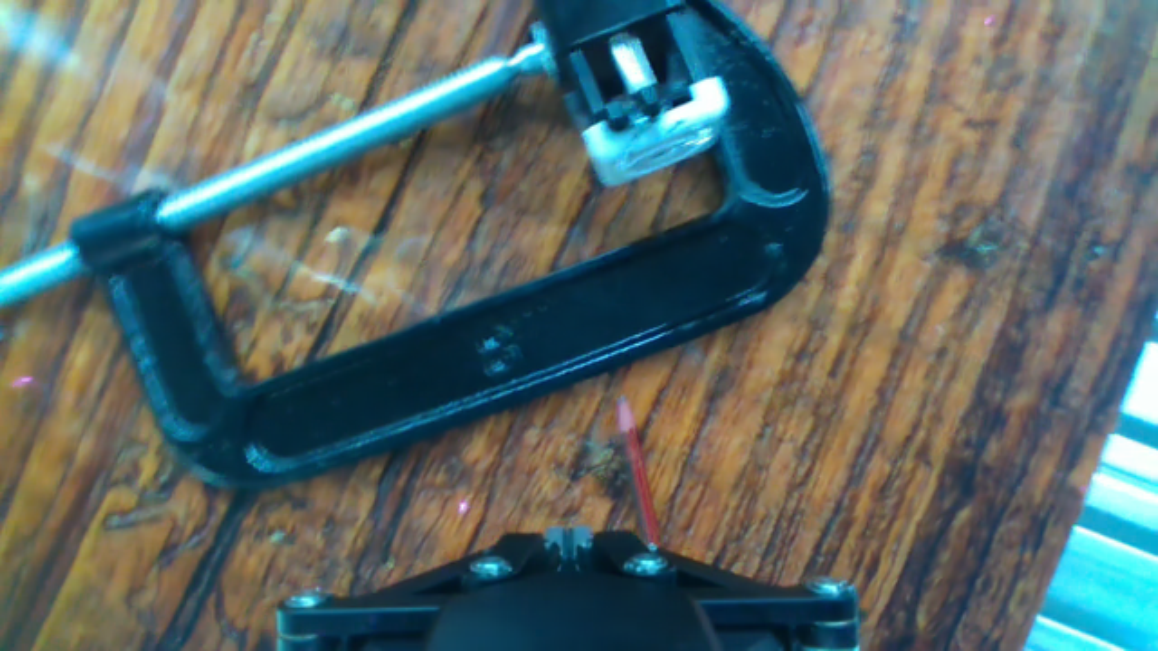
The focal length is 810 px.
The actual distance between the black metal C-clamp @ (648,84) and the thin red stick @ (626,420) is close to 6 inches.
